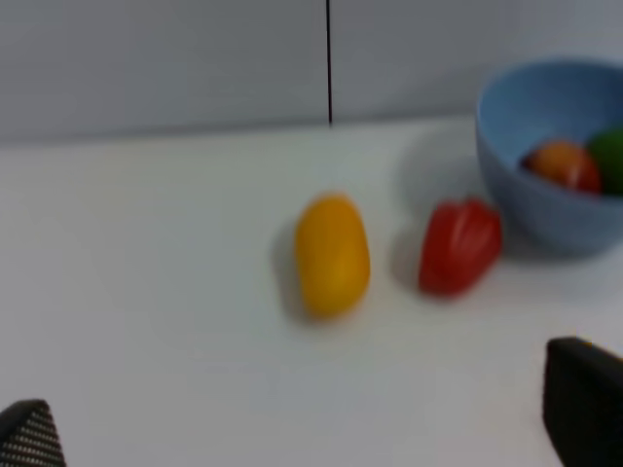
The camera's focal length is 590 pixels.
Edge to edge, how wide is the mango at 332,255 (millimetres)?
Just about 56 millimetres.
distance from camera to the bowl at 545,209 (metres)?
Roughly 0.420 metres.
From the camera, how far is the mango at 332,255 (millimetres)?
About 424 millimetres from the camera.
